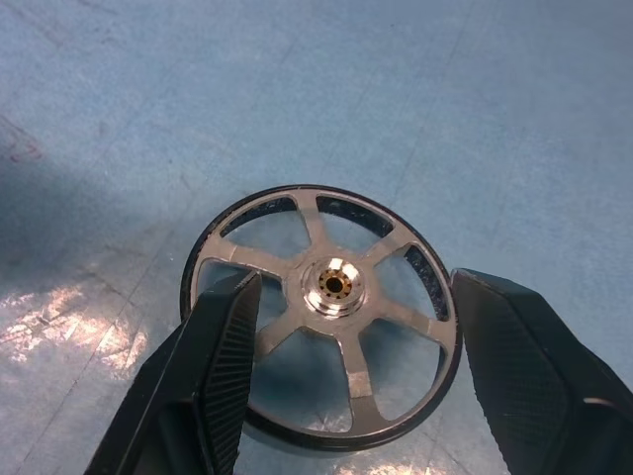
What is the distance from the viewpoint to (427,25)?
23.4 cm

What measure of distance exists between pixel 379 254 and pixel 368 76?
0.123m

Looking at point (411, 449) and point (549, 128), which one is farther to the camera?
point (549, 128)

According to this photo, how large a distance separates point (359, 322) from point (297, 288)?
21 mm

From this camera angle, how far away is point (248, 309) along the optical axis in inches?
3.51

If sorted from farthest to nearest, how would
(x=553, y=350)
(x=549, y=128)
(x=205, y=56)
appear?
(x=549, y=128)
(x=205, y=56)
(x=553, y=350)

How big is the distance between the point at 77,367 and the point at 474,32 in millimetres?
272

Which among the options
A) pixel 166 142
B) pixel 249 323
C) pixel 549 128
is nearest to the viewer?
pixel 249 323

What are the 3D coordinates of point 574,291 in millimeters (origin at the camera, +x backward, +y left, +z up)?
(-176, -119, -24)

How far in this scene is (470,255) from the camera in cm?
17.2

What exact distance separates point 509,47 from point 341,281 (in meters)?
0.216

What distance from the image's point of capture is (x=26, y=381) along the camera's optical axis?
0.119 meters

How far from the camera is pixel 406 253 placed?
5.28 inches

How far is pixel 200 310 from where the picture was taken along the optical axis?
0.077m

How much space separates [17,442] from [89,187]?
0.088 m

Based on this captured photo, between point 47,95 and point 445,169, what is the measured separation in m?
0.183

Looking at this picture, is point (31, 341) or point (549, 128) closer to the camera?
point (31, 341)

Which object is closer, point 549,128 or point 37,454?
point 37,454

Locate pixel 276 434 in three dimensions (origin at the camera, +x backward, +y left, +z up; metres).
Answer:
(-0.103, 0.010, -0.052)

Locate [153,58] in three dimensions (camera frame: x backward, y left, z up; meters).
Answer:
(-0.184, 0.076, 0.086)

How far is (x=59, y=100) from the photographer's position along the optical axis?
16.5cm

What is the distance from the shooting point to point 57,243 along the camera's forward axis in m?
0.138

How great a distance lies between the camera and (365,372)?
0.108 m
